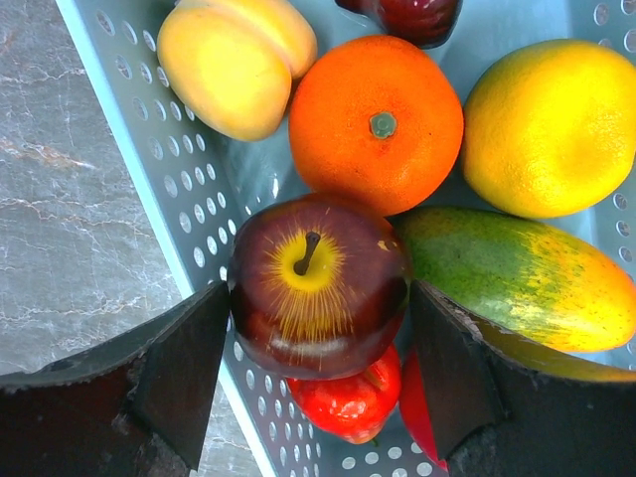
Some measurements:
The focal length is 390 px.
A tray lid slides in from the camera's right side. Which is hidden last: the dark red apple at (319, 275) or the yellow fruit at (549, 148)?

the dark red apple

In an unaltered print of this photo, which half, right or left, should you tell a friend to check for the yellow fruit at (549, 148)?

right

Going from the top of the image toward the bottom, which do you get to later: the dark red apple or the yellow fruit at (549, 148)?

the dark red apple

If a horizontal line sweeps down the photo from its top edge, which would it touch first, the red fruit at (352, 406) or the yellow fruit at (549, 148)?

the yellow fruit

